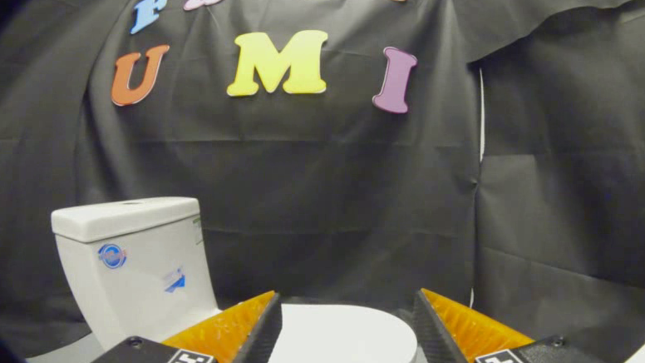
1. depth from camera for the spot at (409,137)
Its depth is about 102.0 cm.
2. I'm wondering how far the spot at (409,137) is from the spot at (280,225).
Best guess: 65.6 cm.
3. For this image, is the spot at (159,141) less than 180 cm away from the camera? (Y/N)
Y
